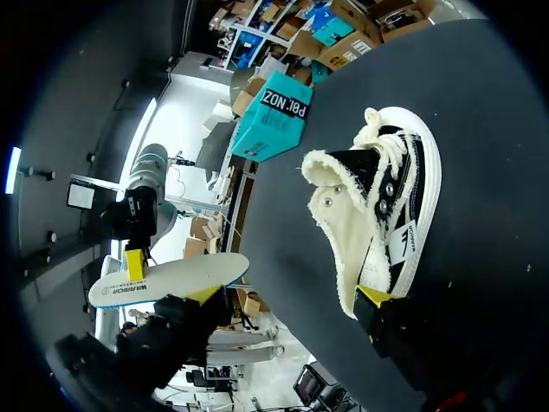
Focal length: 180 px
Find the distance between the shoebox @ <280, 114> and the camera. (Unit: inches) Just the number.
18.3
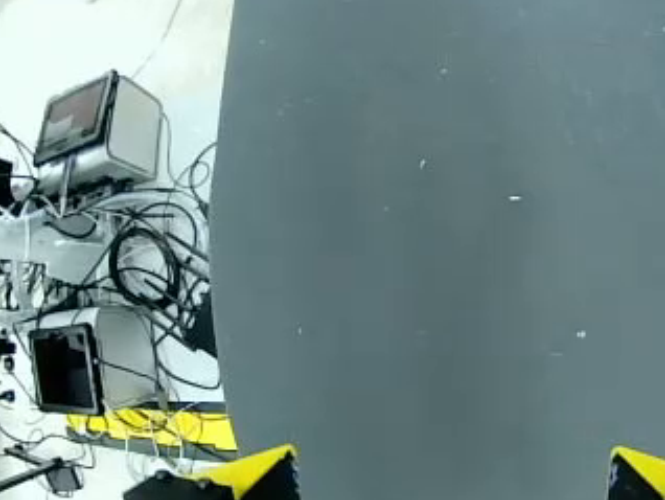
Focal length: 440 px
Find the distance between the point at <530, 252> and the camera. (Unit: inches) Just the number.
10.2
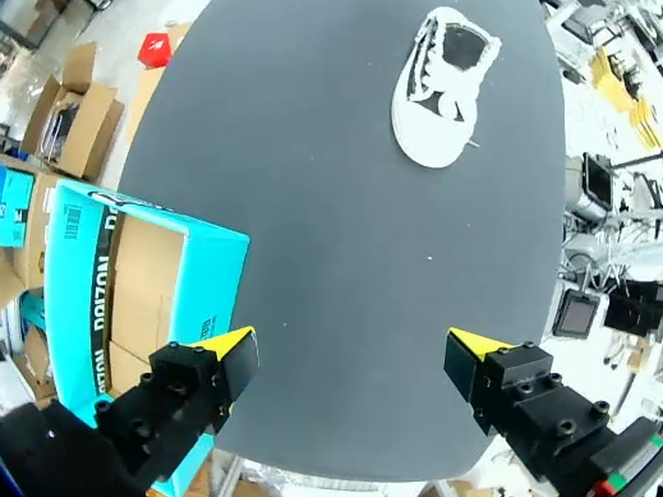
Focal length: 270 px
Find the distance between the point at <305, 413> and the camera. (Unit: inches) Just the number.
12.6
